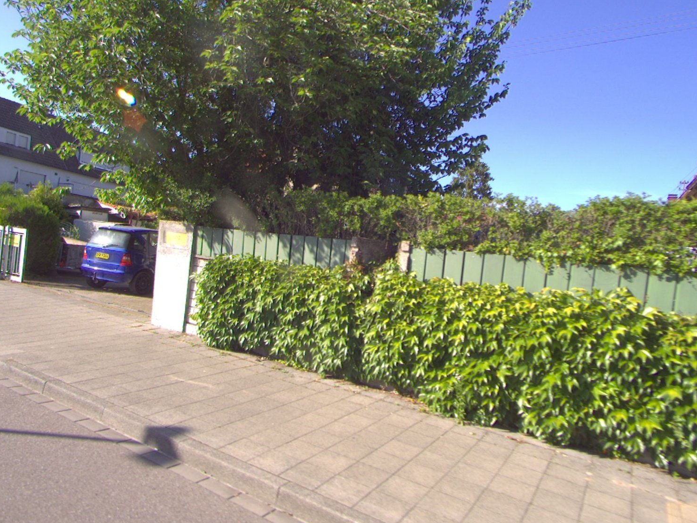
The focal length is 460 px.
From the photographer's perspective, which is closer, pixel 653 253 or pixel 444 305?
pixel 653 253

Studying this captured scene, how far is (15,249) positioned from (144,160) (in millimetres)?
5452

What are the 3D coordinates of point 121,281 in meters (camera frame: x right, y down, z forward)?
(-5.30, 0.45, 10.75)

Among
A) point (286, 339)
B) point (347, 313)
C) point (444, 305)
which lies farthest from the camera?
point (286, 339)

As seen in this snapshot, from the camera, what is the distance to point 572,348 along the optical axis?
4246mm

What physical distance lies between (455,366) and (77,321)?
6.14 meters

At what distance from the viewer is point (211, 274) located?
675 centimetres

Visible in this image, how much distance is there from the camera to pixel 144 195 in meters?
8.96

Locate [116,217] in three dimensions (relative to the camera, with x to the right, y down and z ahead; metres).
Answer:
(-11.35, -2.02, 22.67)

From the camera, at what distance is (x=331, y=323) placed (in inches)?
218

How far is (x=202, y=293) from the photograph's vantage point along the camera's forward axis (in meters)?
6.73

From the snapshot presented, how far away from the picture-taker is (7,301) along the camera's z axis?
8762mm

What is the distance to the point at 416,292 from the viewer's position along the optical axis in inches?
203

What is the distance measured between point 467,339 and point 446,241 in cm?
109

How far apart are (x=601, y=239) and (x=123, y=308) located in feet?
27.2

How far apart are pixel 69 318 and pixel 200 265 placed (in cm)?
255

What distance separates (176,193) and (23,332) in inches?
114

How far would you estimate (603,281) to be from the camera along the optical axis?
4.41 m

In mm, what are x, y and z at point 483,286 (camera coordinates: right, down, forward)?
(1446, 255, 4966)

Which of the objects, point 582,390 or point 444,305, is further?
point 444,305

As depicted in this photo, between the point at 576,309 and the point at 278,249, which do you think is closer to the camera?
the point at 576,309

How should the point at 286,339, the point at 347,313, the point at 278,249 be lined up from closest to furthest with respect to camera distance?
the point at 347,313 < the point at 286,339 < the point at 278,249

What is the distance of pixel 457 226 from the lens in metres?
5.09
